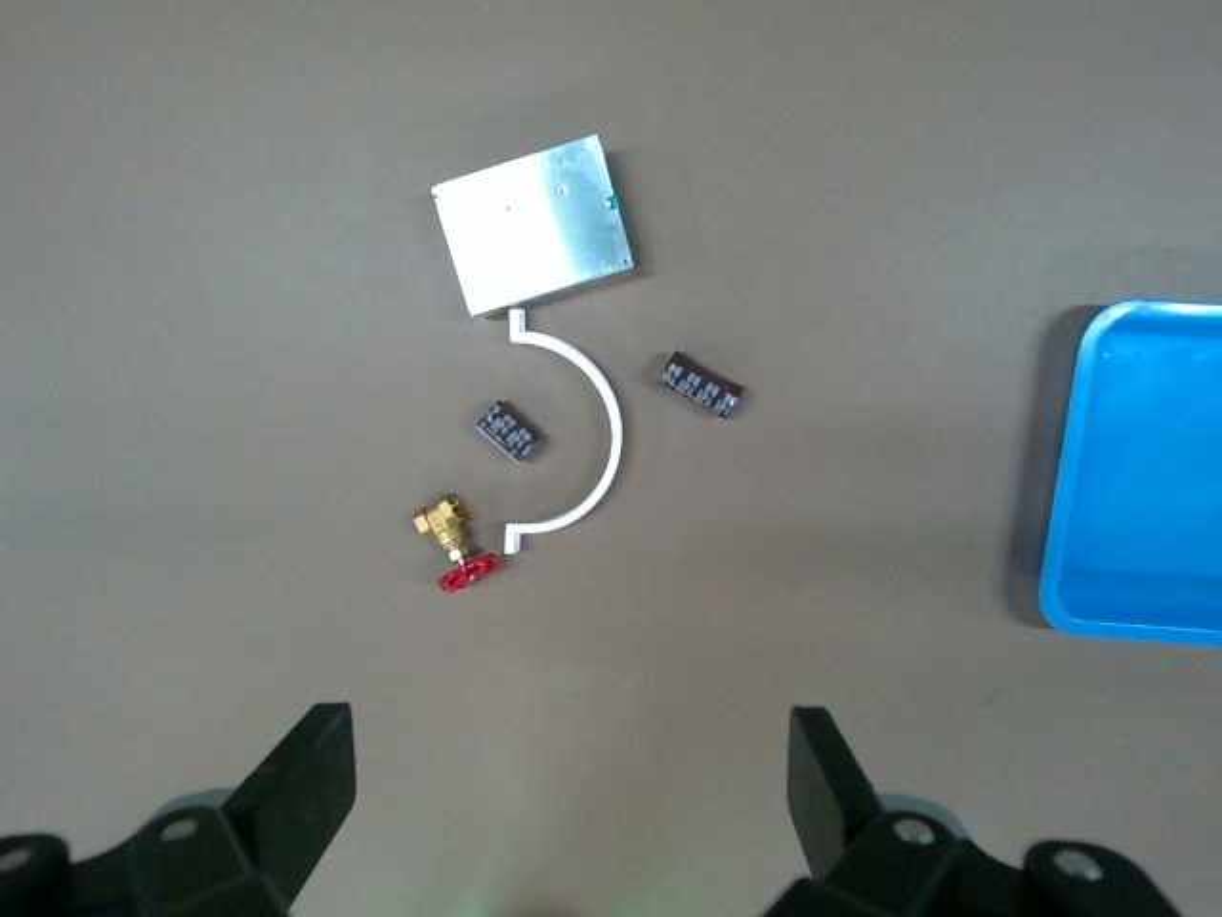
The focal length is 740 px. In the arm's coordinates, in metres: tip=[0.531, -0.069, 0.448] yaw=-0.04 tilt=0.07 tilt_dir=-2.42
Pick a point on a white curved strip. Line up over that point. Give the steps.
White curved strip: at (520, 335)
Going straight down, the gripper lands at: (634, 465)
Offset right in the picture ≈ -0.085 m
Offset up in the picture ≈ 0.108 m
Picture right, in the arm's axes = (cos(yaw), sin(yaw)) = (cos(-0.04), sin(-0.04)) = (0.999, -0.040)
Picture up, in the arm's axes = (-sin(yaw), cos(yaw)) = (0.040, 0.999)
Move = offset right · picture right + offset up · picture up = -0.085 · (0.999, -0.040) + 0.108 · (0.040, 0.999) = (-0.081, 0.111) m
Goal = tip + move = (0.531, -0.069) + (-0.081, 0.111) = (0.450, 0.042) m
Distance to move = √((-0.081)² + 0.111²) = 0.137 m
Already lined up (within 0.02 m)? 0.137 ≥ 0.02, so no
